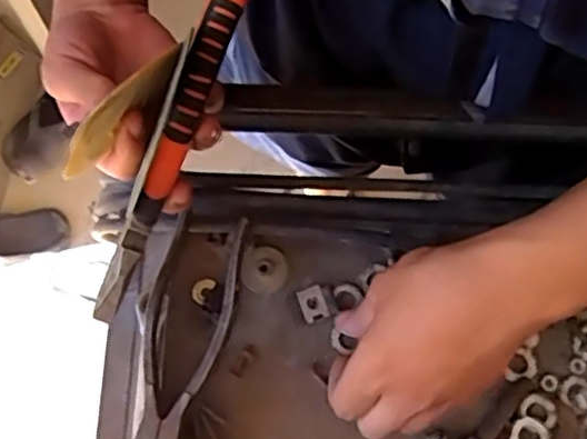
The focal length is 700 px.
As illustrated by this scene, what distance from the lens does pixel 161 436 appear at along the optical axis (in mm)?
387

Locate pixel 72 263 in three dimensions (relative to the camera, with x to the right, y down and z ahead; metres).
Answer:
(-0.419, 0.084, 1.310)

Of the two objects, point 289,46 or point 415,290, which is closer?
point 415,290

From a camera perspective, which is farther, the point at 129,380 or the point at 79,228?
the point at 79,228

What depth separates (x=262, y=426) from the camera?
0.432 m

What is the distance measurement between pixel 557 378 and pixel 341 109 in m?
0.213

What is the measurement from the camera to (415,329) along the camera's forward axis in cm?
35.0

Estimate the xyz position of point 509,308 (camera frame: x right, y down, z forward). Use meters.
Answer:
(0.102, 0.042, 0.337)

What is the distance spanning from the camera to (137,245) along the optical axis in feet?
1.233

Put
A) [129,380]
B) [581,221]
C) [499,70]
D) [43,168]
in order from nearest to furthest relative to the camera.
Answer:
[581,221] → [499,70] → [129,380] → [43,168]

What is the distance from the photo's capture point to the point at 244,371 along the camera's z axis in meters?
0.434

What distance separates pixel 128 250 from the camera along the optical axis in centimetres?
37.4

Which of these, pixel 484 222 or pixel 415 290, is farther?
pixel 484 222

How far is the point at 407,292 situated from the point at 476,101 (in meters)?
0.138

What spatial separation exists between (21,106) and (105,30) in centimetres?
114.2

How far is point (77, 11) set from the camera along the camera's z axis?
1.372 ft

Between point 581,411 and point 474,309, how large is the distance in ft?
0.490

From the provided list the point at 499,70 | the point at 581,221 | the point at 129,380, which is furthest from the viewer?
the point at 129,380

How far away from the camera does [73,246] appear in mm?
1334

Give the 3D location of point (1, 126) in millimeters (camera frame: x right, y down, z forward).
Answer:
(-612, -196, 1428)

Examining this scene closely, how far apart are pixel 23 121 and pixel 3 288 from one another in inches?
13.52

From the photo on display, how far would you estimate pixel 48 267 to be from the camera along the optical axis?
4.335ft

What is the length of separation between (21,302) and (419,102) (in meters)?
1.107
